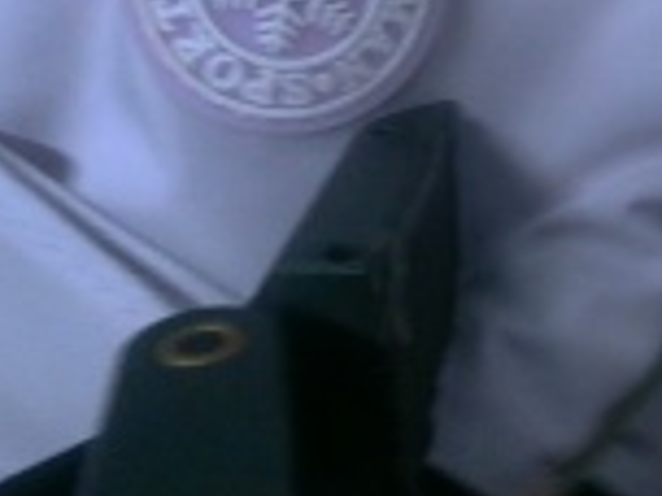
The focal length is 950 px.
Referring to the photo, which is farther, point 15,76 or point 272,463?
point 15,76

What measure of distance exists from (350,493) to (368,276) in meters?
0.019

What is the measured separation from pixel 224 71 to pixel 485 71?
25mm

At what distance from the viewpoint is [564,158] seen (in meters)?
0.090

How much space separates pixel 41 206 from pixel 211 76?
2.1 centimetres

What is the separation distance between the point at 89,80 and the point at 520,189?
0.151 feet

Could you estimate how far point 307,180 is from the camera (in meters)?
0.095

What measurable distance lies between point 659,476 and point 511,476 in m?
0.023

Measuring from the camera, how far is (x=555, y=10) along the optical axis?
89 millimetres

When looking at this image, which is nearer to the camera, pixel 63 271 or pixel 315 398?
pixel 315 398

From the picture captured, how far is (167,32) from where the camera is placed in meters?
0.096

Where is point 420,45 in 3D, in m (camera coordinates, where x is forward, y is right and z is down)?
(0.091, 0.009, -0.020)

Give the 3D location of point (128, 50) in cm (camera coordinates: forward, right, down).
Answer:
(9.9, -1.9, -2.0)

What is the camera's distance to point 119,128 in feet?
0.337

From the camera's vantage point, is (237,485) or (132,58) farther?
(132,58)

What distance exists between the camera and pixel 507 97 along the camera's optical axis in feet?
0.300

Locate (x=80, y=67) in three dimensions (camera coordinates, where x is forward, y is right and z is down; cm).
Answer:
(10.5, -2.5, -1.9)

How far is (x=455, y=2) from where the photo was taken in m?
0.090

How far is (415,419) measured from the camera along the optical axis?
80 mm

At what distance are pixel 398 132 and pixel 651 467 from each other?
0.140 feet

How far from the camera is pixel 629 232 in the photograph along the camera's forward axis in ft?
0.286
